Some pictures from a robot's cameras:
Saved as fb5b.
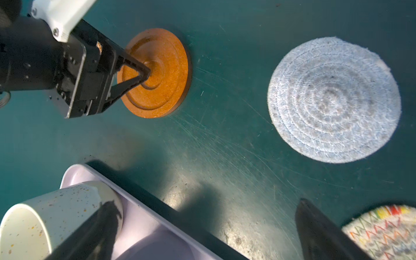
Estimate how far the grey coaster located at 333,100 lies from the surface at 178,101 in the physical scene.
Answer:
around 15.9 centimetres
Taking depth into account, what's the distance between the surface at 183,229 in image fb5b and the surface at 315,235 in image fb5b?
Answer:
around 18.9 centimetres
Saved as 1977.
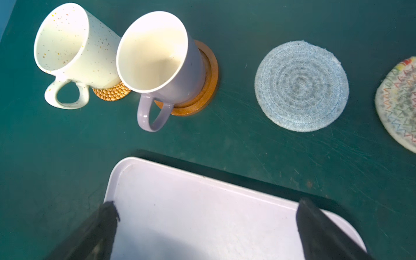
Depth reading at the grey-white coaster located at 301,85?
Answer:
around 24.3 centimetres
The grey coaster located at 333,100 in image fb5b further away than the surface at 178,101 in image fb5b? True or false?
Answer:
false
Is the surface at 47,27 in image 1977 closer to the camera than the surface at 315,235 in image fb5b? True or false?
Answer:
false
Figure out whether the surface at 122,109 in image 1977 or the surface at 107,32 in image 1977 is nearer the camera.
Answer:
the surface at 107,32 in image 1977
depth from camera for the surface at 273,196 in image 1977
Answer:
around 23.9 centimetres
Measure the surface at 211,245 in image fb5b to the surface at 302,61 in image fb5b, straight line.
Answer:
around 20.8 centimetres
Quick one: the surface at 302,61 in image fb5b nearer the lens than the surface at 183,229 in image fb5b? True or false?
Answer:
true
